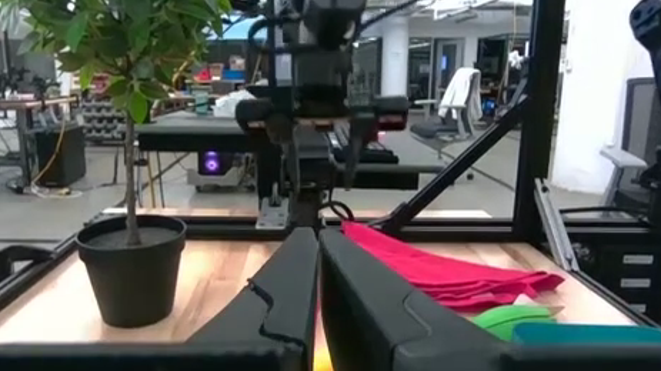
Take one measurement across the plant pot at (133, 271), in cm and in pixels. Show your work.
True size ≈ 9.6 cm
Edge pixels: (87, 271), (177, 271)
Size in the image = 177 - 87 = 90 px
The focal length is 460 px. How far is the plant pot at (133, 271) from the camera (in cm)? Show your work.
Distance = focal length · true size / size in the image = 460 · 9.6 / 90 = 49.1 cm
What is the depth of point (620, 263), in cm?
73.7
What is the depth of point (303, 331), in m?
0.061
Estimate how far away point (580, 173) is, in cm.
360.4
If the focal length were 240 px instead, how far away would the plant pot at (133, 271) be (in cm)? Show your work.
Distance = focal length · true size / size in the image = 240 · 9.6 / 90 = 25.6 cm
